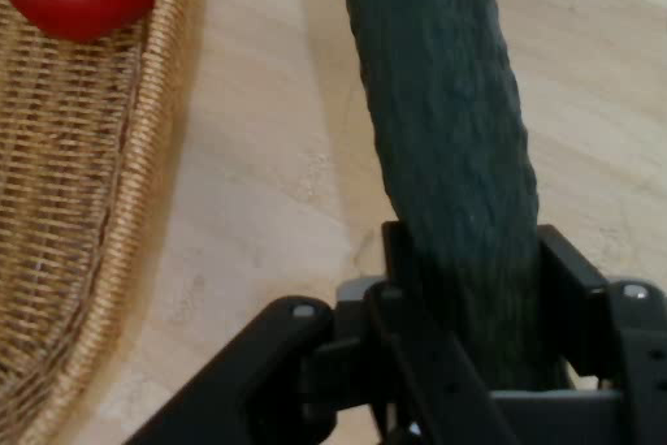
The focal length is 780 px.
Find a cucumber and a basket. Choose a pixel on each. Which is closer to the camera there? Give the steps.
Cucumber: pixel (433, 82), depth ≈ 16.2 cm
Basket: pixel (160, 146), depth ≈ 30.6 cm
Comparison: 16.2 < 30.6
Closer to the camera: cucumber
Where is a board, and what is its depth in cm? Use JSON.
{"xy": [641, 120], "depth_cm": 33.4}
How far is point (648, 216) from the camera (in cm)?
32.4
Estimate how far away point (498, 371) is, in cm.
15.5
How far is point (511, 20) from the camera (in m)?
0.355
